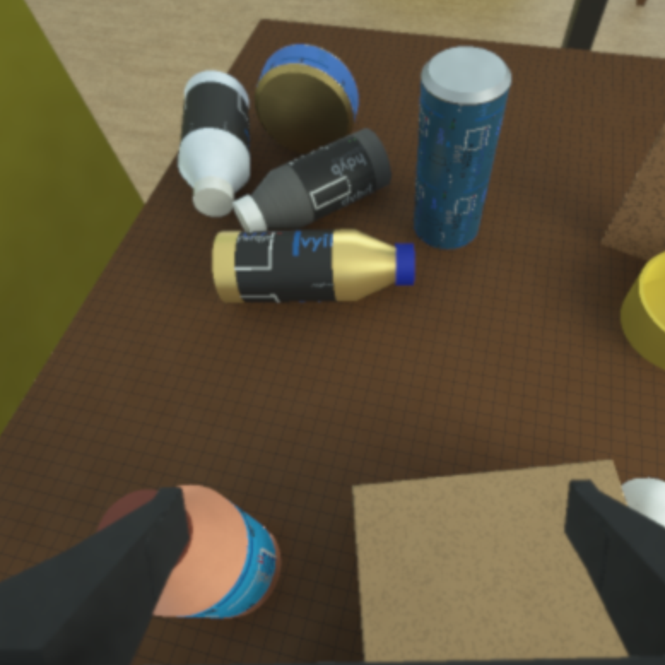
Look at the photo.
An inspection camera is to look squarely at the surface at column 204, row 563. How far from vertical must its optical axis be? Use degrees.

63

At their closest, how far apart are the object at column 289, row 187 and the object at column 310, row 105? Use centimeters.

1.2

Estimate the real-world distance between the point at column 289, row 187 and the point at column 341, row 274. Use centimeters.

9.0

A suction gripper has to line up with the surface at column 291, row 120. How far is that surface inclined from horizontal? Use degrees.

90

